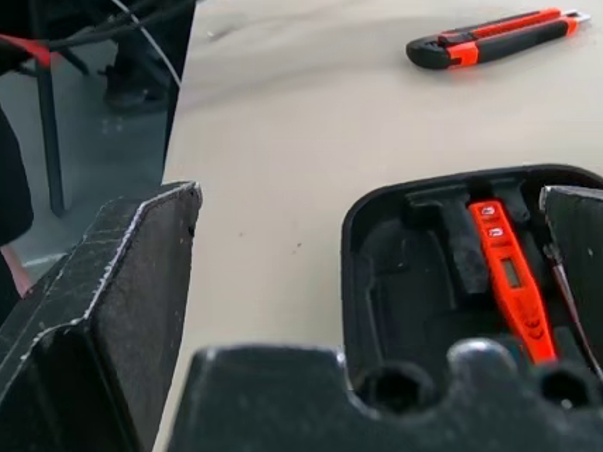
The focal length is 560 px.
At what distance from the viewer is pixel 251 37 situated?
1.522 feet

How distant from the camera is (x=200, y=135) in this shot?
14.98 inches

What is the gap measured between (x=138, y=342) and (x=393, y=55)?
390 mm

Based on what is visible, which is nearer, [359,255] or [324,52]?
[359,255]

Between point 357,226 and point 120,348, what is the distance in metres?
0.213

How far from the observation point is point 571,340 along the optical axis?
0.743ft

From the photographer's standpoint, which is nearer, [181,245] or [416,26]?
[181,245]

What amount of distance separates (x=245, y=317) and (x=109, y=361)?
216mm

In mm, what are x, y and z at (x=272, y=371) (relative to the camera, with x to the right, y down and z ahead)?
(-2, 13, 50)

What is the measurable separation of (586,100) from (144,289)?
37.1cm

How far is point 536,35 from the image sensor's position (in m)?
0.405

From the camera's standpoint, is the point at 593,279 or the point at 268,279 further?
the point at 268,279

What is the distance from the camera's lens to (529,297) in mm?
237

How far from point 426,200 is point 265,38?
24.6 cm

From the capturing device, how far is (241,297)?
0.932 ft

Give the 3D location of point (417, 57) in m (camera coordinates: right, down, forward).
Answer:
(0.086, -0.124, 0.399)

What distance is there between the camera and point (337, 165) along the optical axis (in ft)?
1.129

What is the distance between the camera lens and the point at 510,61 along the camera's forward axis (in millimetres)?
402

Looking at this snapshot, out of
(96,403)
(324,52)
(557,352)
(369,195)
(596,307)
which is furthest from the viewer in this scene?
(324,52)

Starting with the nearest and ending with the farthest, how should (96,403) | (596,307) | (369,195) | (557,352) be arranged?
1. (96,403)
2. (596,307)
3. (557,352)
4. (369,195)

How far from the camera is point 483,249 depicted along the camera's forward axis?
0.855ft

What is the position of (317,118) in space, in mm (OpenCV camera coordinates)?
(12, -73, 378)
